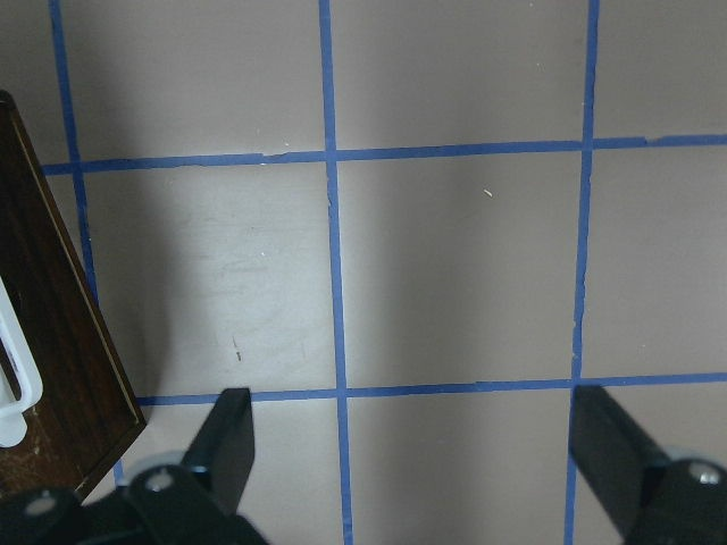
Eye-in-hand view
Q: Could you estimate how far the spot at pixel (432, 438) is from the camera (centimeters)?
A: The camera is 54.9 centimeters from the spot at pixel (432, 438).
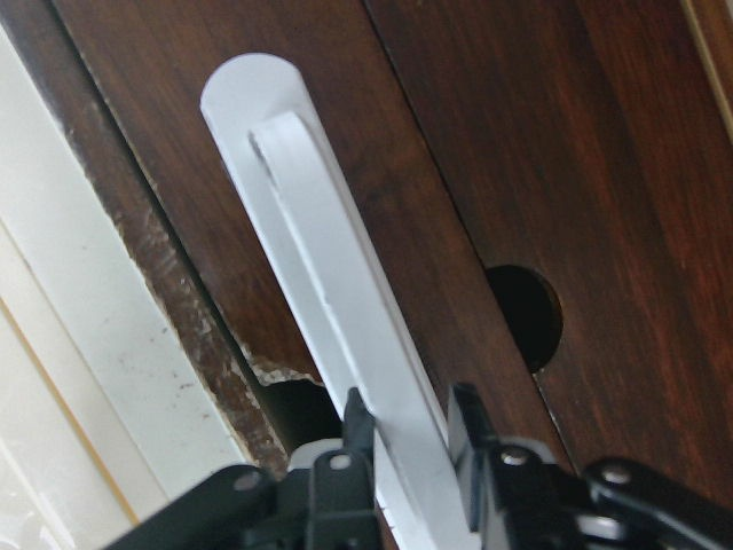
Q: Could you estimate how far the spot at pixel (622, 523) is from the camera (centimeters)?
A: The camera is 9.8 centimeters from the spot at pixel (622, 523).
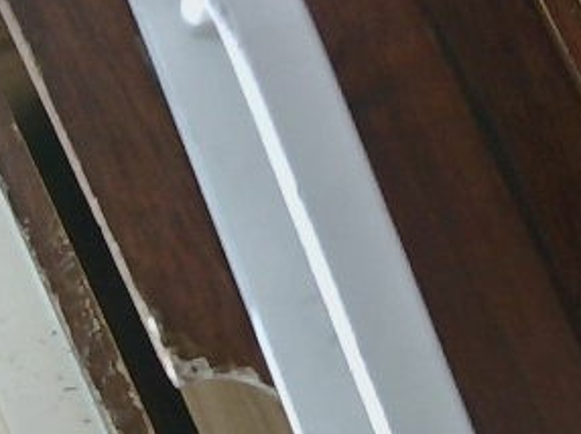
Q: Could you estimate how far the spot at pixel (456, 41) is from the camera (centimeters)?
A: The camera is 32.8 centimeters from the spot at pixel (456, 41).
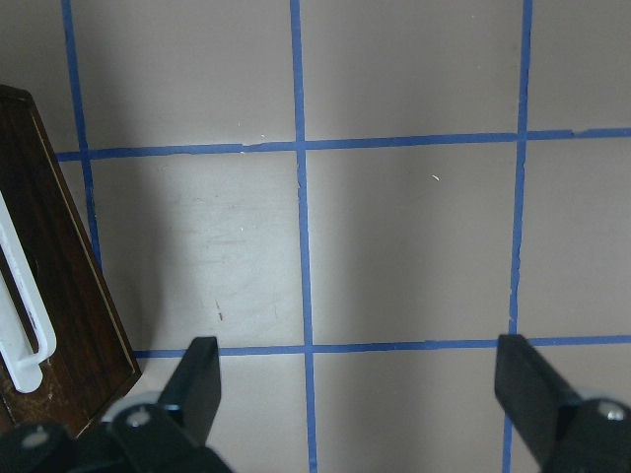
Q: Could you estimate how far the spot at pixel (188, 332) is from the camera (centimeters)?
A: The camera is 53.8 centimeters from the spot at pixel (188, 332).
